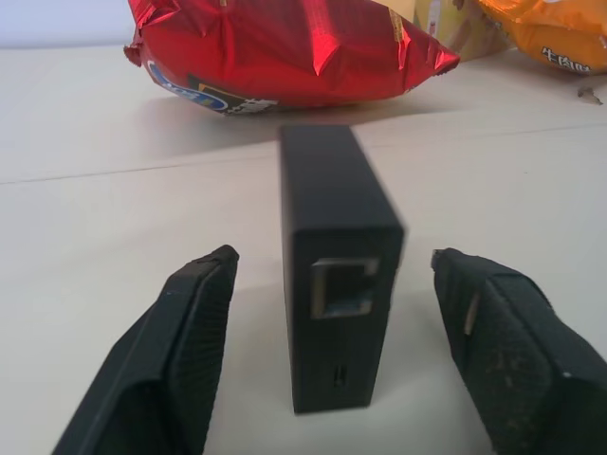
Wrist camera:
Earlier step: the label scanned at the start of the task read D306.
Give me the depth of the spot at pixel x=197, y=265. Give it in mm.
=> 86
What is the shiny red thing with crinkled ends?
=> A sealed foil packet
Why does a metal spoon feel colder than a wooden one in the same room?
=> Metal conducts heat away from your hand faster than wood does.
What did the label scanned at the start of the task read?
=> The label read D306.
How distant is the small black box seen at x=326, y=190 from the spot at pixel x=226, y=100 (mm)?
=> 156
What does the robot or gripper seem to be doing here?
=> It seems to be reaching to grasp the object between its open fingers.
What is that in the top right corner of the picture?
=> It's an orange packet with some writing on it.
